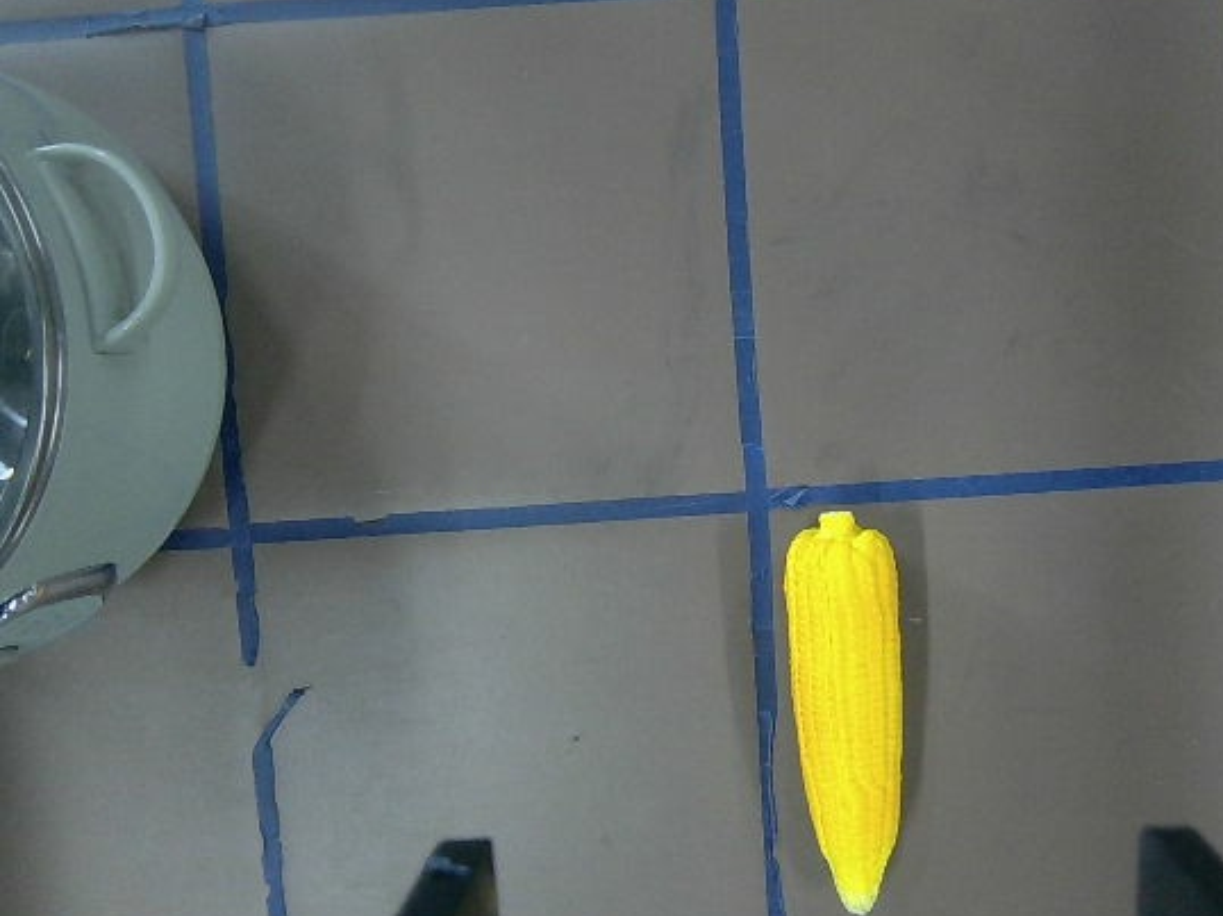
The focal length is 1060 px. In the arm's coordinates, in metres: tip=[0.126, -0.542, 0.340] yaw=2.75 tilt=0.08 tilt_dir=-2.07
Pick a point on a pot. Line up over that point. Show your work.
Pot: at (114, 362)
Where the gripper would land: (758, 584)
Gap right in the picture ≈ -0.234 m
Gap up in the picture ≈ 0.099 m
Picture right, in the arm's axes = (cos(yaw), sin(yaw)) = (cos(2.75), sin(2.75)) = (-0.924, 0.382)
Picture up, in the arm's axes = (-sin(yaw), cos(yaw)) = (-0.382, -0.924)
Move = gap right × picture right + gap up × picture up = -0.234 × (-0.924, 0.382) + 0.099 × (-0.382, -0.924) = (0.178, -0.181) m
New position = tip + move = (0.126, -0.542) + (0.178, -0.181) = (0.304, -0.723) m
Length of the move = √(0.178² + (-0.181)²) = 0.254 m
Lined up before moving (within 0.02 m)? 0.254 ≥ 0.02, so no
